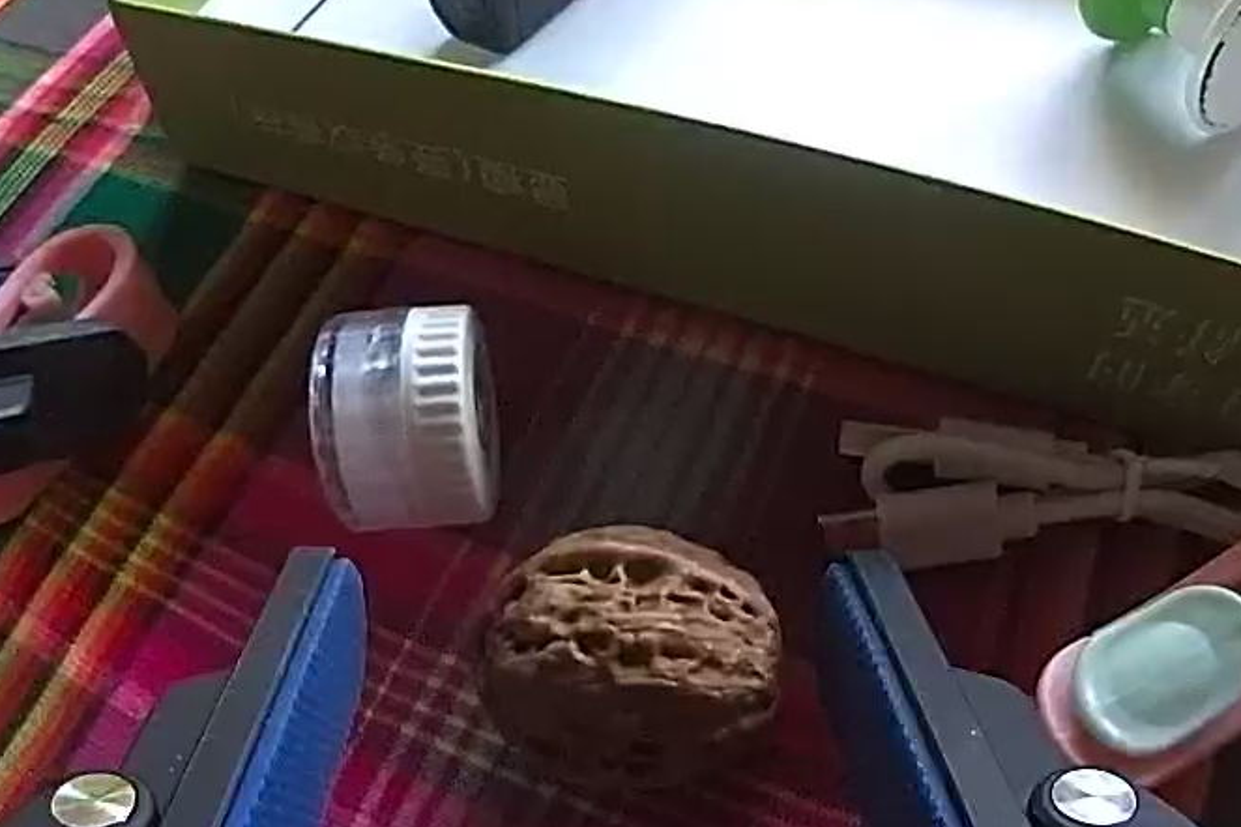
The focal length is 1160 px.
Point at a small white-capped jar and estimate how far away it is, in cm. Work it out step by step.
Location: (403, 420)
Edges: (391, 309), (411, 529)
Size in pixels = √((411 - 391)² + (529 - 309)²) = 221 px
True size ≈ 2.6 cm
Distance from the camera = focal length × true size / size in pixels = 1160 × 2.6 / 221 = 13.6 cm
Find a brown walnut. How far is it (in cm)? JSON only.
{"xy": [637, 653], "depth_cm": 10.4}
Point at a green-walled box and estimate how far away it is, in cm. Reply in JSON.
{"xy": [777, 251], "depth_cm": 14.3}
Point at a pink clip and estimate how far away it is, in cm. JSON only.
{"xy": [94, 279], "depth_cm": 16.4}
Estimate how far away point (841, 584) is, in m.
0.11
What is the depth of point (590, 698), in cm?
10.4
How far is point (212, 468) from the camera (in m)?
0.15
